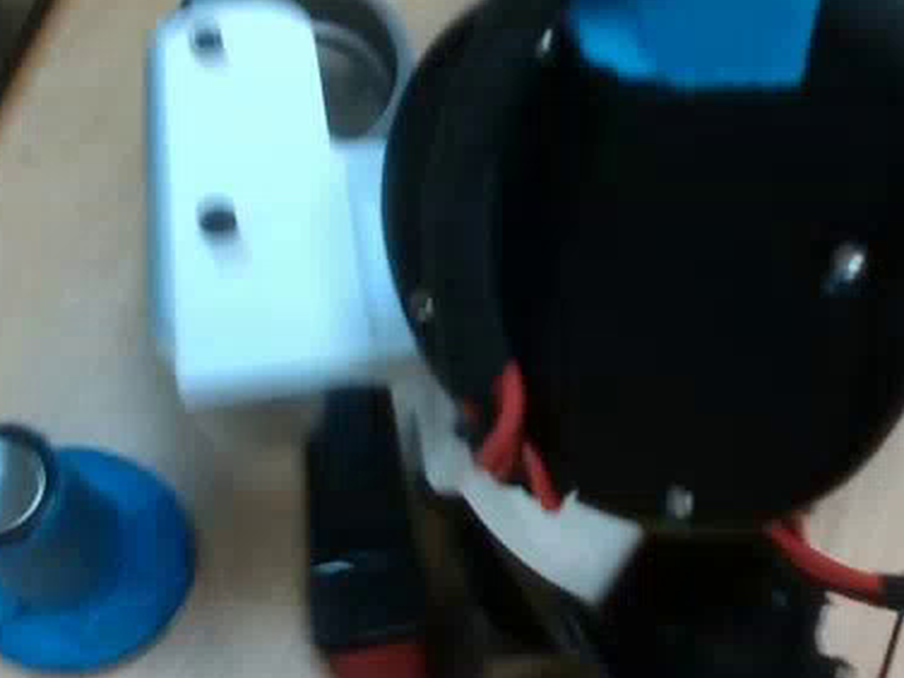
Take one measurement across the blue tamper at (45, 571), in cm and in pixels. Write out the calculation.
Actual size: about 4.7 cm
Endpoints: (18, 662), (82, 451)
Size in the image = sqrt((82 - 18)^2 + (662 - 451)^2) = 220 px
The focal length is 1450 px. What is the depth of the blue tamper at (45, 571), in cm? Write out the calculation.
Distance from the camera = focal length * actual size / size in the image = 1450 * 4.7 / 220 = 31.0 cm
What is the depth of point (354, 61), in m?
0.353
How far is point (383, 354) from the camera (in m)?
0.201
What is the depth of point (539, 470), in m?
0.186
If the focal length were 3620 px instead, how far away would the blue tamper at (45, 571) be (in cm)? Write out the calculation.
Distance from the camera = focal length * actual size / size in the image = 3620 * 4.7 / 220 = 77.3 cm
